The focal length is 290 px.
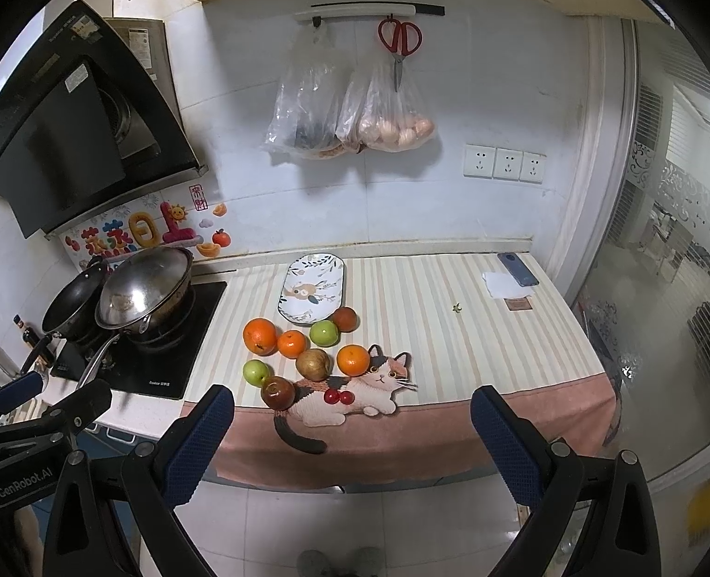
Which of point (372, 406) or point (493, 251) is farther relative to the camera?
point (493, 251)

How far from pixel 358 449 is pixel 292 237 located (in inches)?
23.70

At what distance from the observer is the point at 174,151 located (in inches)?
20.39

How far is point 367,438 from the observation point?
0.449m

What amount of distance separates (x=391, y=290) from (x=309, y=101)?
0.495 m

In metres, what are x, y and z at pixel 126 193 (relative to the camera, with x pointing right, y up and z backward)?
(-0.620, 0.273, -0.563)

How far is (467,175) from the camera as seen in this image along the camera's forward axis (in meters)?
0.693

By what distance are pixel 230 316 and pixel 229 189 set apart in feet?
1.140

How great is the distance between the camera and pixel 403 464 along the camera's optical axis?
1.508 feet

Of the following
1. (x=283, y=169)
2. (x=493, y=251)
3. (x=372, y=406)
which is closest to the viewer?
(x=372, y=406)

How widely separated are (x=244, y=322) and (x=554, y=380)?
0.752 metres

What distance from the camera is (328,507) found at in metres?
0.917

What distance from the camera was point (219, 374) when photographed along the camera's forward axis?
0.568 metres

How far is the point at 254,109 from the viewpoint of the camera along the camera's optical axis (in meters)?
0.560

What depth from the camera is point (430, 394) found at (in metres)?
0.507

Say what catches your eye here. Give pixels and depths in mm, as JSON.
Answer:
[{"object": "oval patterned plate", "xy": [313, 288], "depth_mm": 754}, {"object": "brown pear", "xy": [313, 364], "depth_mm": 521}, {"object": "red apple", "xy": [278, 393], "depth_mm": 477}]

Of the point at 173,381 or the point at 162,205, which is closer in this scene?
the point at 173,381

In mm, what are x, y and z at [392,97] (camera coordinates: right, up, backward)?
(80, 406, -503)
